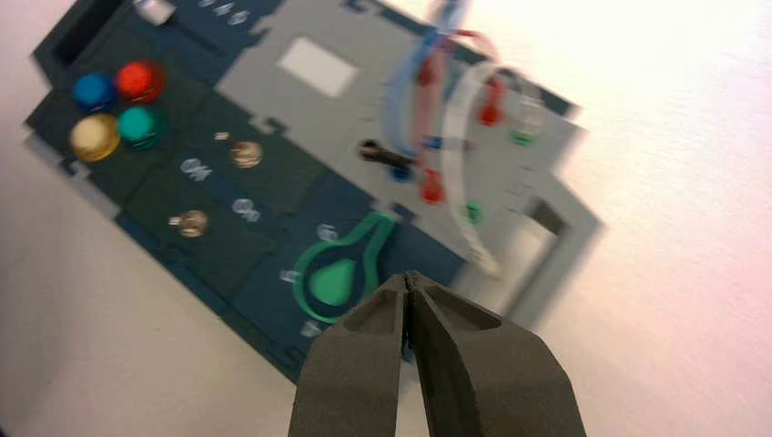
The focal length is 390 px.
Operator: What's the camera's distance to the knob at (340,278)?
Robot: Around 200 mm.
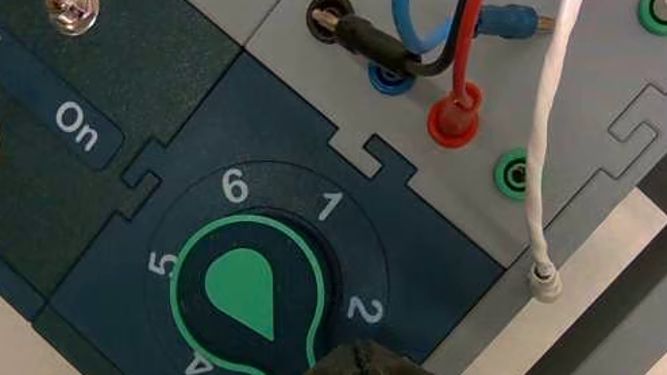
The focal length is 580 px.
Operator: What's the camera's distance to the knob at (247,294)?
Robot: Around 151 mm.
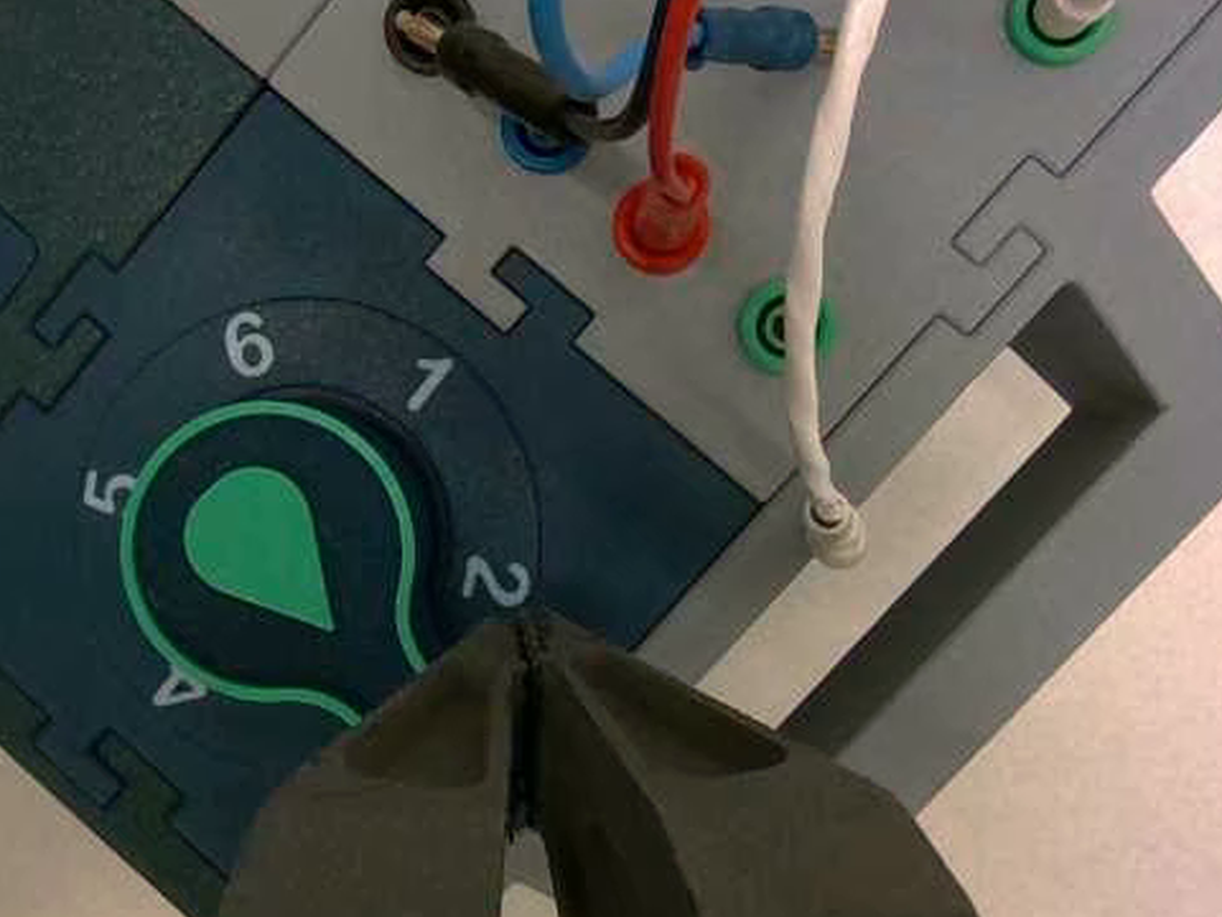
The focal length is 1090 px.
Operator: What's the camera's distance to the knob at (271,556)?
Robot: Around 149 mm.
